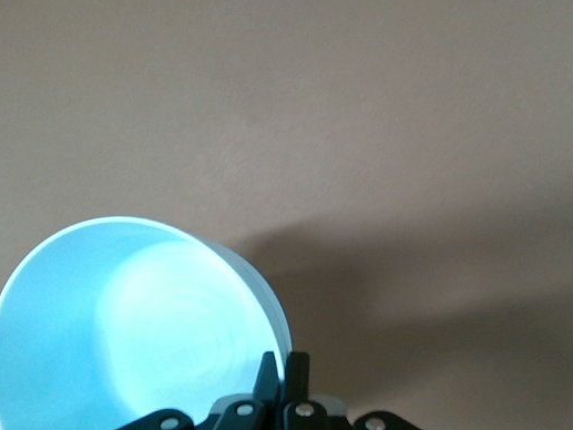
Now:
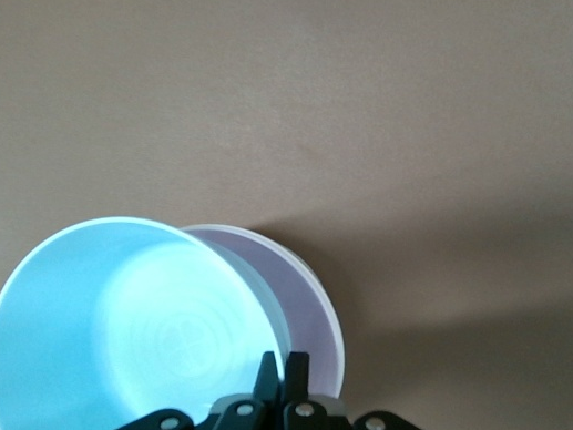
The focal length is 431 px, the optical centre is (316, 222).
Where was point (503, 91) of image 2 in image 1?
[414, 184]
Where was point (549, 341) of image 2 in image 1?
[456, 391]
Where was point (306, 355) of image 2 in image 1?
on the gripper
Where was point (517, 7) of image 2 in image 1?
[423, 116]
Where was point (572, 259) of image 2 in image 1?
[473, 323]
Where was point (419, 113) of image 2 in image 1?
[346, 201]
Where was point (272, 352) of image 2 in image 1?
on the gripper
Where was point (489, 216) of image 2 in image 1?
[405, 287]
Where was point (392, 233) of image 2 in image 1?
[326, 300]
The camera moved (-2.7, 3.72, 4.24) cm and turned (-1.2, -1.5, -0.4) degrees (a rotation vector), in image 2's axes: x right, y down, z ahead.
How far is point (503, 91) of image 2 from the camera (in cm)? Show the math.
In image 1: (414, 184)
Lens distortion: small
With the camera's turn undone = (414, 184) rotated by (1.2, 1.5, 0.4) degrees = (426, 175)
Shift in y = 175 - 91 = 84 px
Pixels from centre = 175 - 222 = -47 px
Depth = (focal length * move down - pixels from centre * move ahead) / shift = (431 * 3.72 - (-47) * 4.24) / 84 = (1603.32 - (-199.28)) / 84 = 1802.6 / 84 = 21.5 cm
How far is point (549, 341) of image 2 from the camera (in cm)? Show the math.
In image 1: (456, 391)
Lens distortion: small
With the camera's turn undone = (456, 391) rotated by (1.2, 1.5, 0.4) degrees = (466, 383)
Shift in x = 466 - 549 = -83 px
Pixels from centre = 466 - 316 = 150 px
Depth = (focal length * move right - pixels from centre * move ahead) / shift = (431 * (-2.7) - 150 * 4.24) / (-83) = (-1163.7 - 636) / (-83) = -1799.7 / (-83) = 21.7 cm
